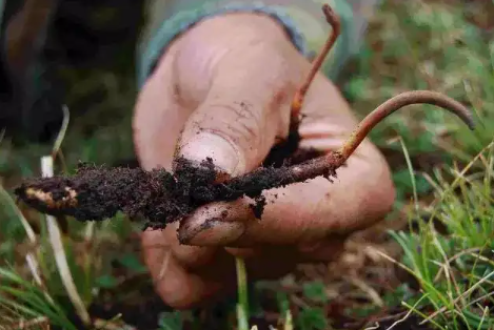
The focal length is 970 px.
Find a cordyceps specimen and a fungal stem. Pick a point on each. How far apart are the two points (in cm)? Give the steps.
Cordyceps specimen: pixel (204, 176), depth: about 25.2 cm
Fungal stem: pixel (398, 105), depth: about 26.2 cm
Offset across the image: about 5.5 cm
Depth offset = 26.2 - 25.2 = 1.0 cm
Total distance = sqrt(offset across the image^2 + depth offset^2) = sqrt(5.5^2 + 1.0^2) = 5.6 cm
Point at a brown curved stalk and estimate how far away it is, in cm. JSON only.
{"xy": [348, 147], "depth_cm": 26.3}
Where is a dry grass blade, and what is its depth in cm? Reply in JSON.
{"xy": [62, 252], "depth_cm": 32.9}
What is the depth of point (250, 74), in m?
0.315
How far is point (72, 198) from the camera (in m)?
0.246
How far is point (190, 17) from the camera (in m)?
0.428
